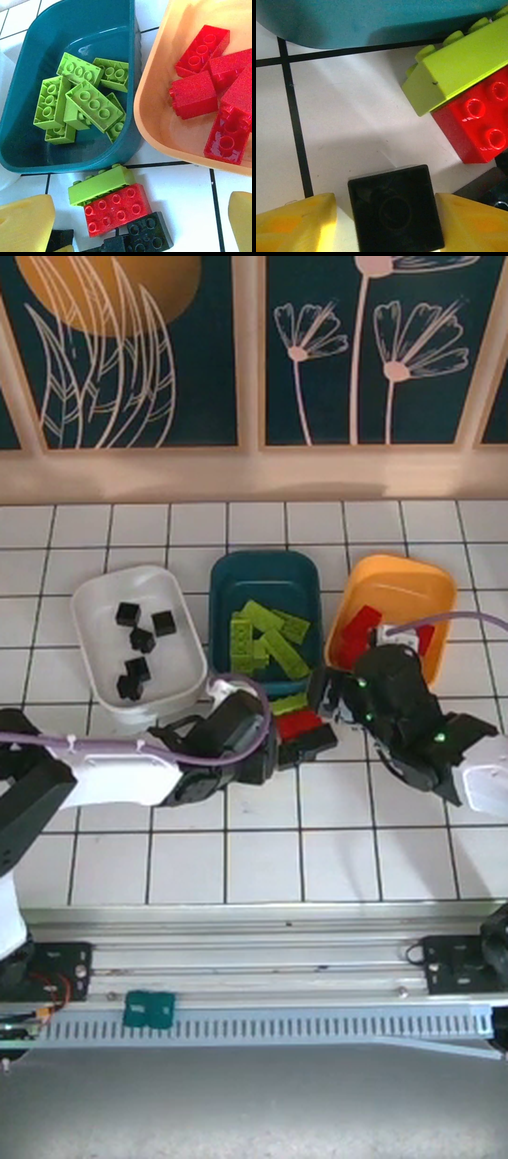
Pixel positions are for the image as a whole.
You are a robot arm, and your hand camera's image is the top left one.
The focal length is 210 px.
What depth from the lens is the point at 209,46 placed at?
8.88 inches

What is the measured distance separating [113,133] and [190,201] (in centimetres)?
10.9

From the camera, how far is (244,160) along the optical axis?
189mm

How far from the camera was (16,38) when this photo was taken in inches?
17.15

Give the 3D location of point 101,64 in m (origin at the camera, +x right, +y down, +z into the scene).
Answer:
(-0.034, -0.083, 0.283)

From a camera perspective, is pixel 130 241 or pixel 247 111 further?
pixel 130 241

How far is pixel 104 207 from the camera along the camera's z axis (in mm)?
203

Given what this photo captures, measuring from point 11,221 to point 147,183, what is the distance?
0.166 m

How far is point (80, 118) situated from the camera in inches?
9.88

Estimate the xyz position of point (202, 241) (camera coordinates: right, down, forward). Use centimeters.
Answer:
(6.8, 10.4, 18.0)

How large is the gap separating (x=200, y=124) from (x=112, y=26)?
0.208 m

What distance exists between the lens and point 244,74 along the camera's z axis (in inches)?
6.39

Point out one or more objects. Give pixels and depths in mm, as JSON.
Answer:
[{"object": "orange bin", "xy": [151, 105], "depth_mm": 203}, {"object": "dark teal bin", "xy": [46, 47], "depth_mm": 322}]

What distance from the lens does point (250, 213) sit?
74mm

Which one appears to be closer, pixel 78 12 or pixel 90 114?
pixel 90 114

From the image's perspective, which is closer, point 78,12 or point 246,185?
point 246,185

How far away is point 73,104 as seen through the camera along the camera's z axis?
25.5cm

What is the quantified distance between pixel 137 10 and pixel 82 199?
29.1 cm
